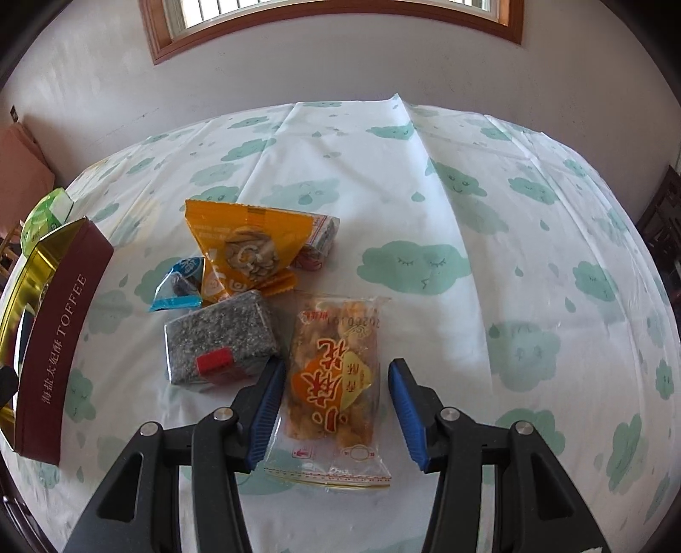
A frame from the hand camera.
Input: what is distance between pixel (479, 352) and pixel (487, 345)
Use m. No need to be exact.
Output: 0.01 metres
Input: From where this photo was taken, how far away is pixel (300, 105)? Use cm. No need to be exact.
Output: Maybe 35 centimetres.
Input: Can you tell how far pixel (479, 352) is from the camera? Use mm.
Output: Maybe 126 millimetres.
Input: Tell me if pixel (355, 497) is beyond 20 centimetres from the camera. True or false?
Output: false
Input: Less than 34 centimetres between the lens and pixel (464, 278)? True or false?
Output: true
